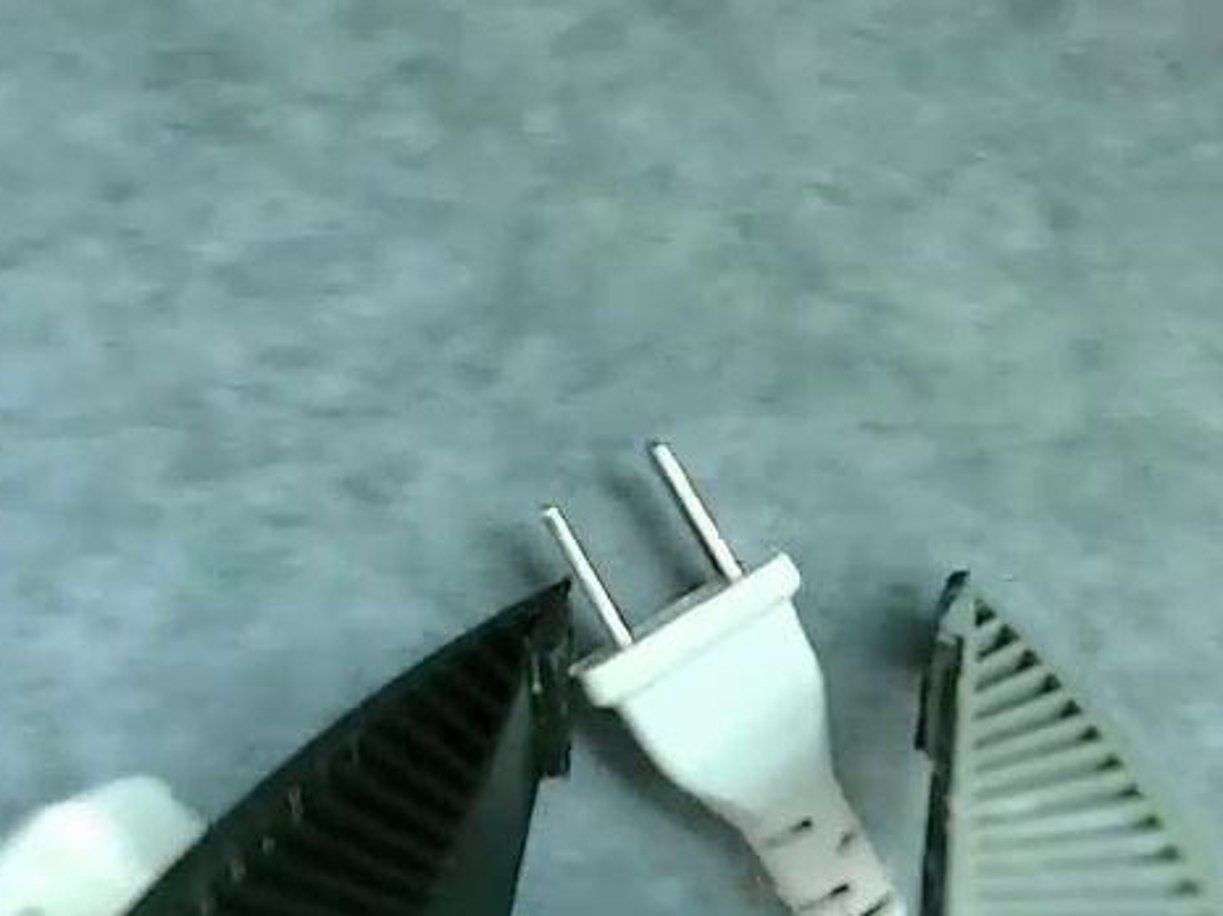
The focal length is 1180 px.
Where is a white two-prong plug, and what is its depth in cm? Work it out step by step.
Location: (721, 709)
Opposite edges: (636, 741), (824, 683)
Span in the image = sqrt((824 - 636)^2 + (741 - 683)^2) = 197 px
Physical span ≈ 2.0 cm
Depth = focal length * physical span / span in the image = 1180 * 2.0 / 197 = 12.0 cm
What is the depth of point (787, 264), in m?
0.134
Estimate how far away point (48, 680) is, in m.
0.124
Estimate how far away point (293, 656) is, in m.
0.126
